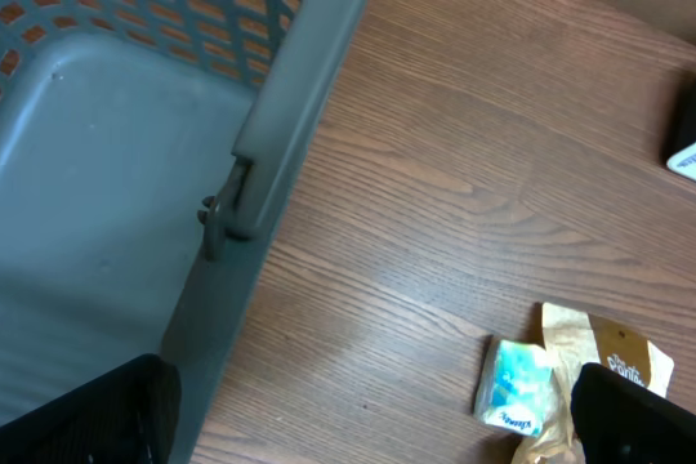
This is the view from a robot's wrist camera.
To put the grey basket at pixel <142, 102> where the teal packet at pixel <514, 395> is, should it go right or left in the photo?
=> right
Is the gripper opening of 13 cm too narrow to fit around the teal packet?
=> no
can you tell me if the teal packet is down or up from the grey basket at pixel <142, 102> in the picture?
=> down
